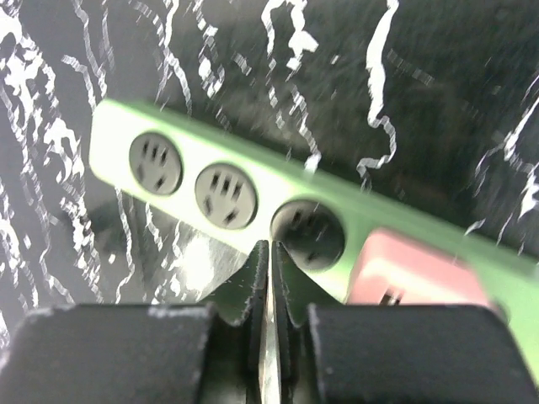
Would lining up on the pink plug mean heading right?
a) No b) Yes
b

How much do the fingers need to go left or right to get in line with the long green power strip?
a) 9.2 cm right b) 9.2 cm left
a

